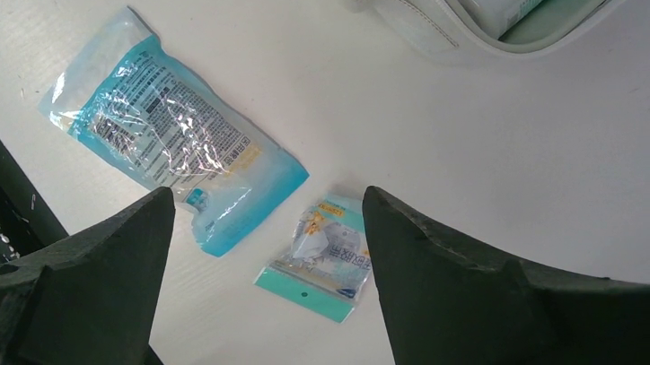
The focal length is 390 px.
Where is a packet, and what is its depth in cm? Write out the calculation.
Pixel: (127, 100)
Opposite edges: (79, 55), (261, 221)
Size in the image = sqrt((261 - 79)^2 + (221 - 55)^2) = 246 px
Real size ≈ 17.1 cm
Depth = focal length * real size / size in the image = 390 * 17.1 / 246 = 27.1 cm
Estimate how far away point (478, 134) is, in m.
0.280
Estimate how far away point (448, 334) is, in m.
0.079
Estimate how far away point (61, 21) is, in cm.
26.3
